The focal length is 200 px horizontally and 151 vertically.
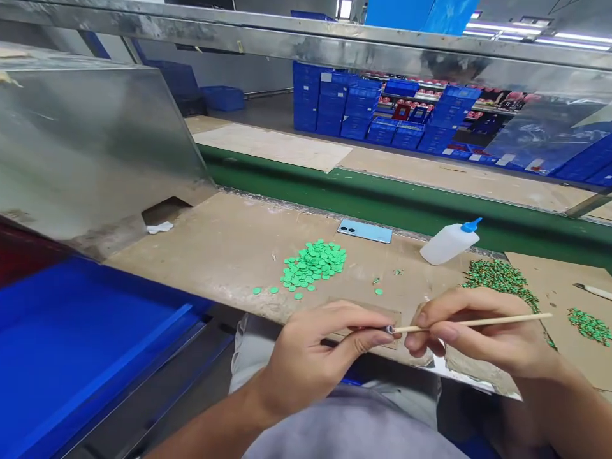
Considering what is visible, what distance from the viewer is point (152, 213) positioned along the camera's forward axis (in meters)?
0.67

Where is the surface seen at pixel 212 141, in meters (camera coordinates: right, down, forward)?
(-0.460, -0.585, 1.080)

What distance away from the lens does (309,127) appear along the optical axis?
3100 millimetres

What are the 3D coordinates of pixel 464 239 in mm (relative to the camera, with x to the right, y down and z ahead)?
(363, 30, 410)

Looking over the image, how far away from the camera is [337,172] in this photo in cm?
89.6

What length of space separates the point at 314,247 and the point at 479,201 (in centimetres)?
76.6

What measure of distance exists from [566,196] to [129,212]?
174.0 cm

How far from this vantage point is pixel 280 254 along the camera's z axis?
54.3 cm

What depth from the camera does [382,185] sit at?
808 millimetres

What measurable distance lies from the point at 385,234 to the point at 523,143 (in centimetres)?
41.1

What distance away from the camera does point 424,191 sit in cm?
78.9

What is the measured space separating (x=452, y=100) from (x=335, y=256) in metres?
3.17

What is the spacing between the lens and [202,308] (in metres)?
0.62

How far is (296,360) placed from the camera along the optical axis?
151 millimetres

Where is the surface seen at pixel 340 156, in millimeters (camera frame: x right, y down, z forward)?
(186, -515, 1047)

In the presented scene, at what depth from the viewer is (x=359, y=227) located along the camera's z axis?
23.75 inches

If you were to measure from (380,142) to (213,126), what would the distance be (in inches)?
104.91
